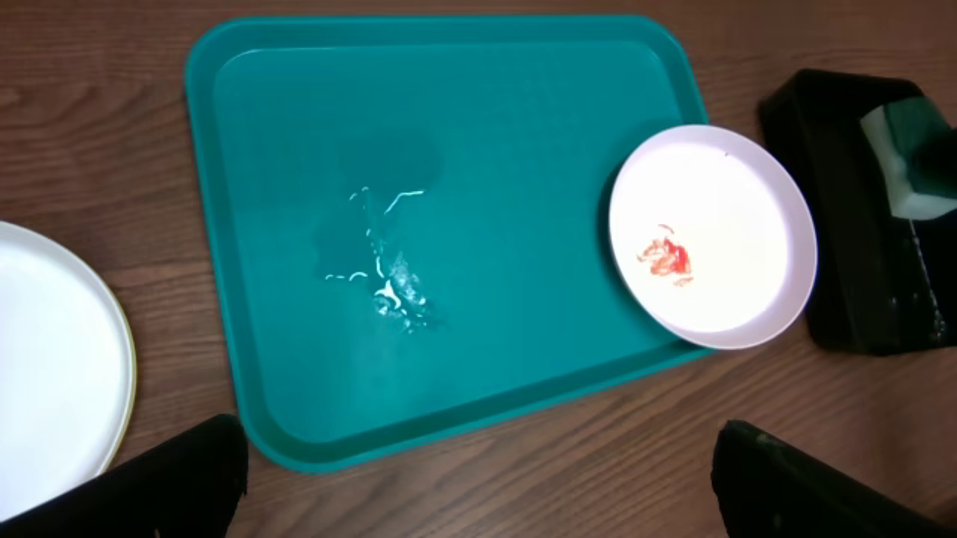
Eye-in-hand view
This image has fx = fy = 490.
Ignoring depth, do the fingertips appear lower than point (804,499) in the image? no
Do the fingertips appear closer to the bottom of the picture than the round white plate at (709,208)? yes
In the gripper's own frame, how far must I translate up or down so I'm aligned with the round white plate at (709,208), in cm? 6.4 down
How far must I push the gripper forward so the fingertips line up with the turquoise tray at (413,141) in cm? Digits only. 29.5
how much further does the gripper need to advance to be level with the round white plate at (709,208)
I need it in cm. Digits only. 32.9
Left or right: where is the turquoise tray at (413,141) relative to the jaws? left
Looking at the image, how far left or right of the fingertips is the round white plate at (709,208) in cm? 19.8 right
